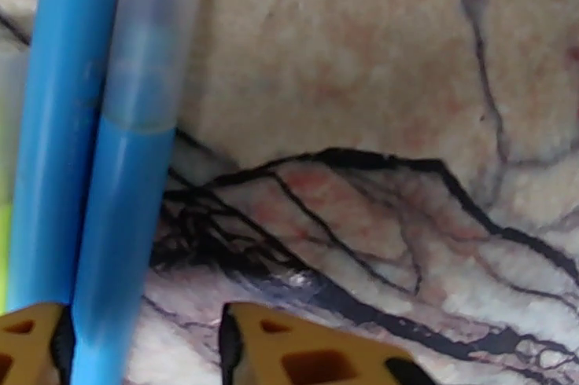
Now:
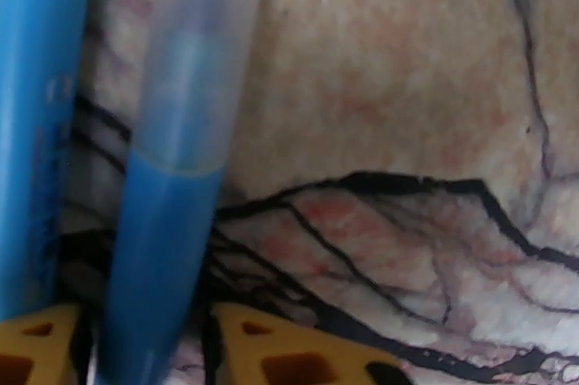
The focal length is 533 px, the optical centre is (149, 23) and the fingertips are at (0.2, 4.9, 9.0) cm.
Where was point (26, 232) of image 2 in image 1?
[59, 191]
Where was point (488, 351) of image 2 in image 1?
[461, 326]
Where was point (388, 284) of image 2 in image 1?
[362, 251]
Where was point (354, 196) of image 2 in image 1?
[329, 168]
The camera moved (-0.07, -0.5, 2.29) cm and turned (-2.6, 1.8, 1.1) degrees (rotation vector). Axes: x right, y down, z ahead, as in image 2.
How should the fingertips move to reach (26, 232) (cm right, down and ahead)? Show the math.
Match in image 1: (59, 191)
Lens distortion: too large to triangulate
Depth ≈ 7.9 cm
Right of the camera ≈ -2.0 cm
Down from the camera ≈ 3.4 cm
Offset = (right, down, depth) − fingertips = (-2.0, 3.4, 7.9) − (0.2, 4.9, 9.0) = (-2.2, -1.5, -1.1) cm
Between the fingers? no
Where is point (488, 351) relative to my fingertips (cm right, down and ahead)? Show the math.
Match in image 1: (461, 326)
Lens distortion: too large to triangulate
Depth ≈ 8.7 cm
Right of the camera ≈ 8.3 cm
Down from the camera ≈ 8.0 cm
Offset = (right, down, depth) − fingertips = (8.3, 8.0, 8.7) − (0.2, 4.9, 9.0) = (8.1, 3.1, -0.3) cm
Between the fingers? no
